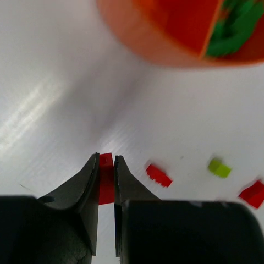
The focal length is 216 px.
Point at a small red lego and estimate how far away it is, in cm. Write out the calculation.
Location: (105, 184)
Endpoints: (106, 154), (106, 203)
Span in pixels = 203 - 154 = 49 px
True span ≈ 3.4 cm
Depth = focal length · true span / span in pixels = 216 · 3.4 / 49 = 15.0 cm
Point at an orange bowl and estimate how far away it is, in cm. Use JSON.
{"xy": [145, 39], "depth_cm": 13.0}
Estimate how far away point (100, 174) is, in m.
0.131
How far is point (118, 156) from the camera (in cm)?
14.0
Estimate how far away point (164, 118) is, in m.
0.213
